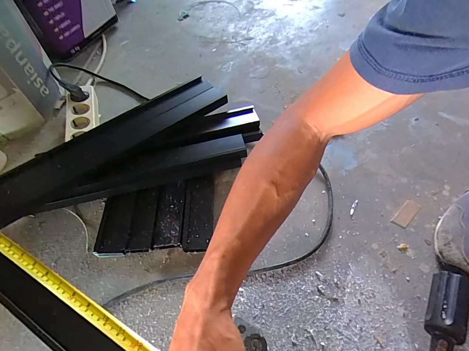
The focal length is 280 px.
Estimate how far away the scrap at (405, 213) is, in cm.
46.1
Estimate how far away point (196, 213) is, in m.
0.474
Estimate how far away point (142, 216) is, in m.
0.474
